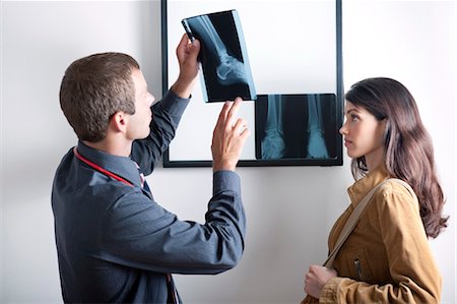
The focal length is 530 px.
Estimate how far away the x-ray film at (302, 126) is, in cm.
156.2
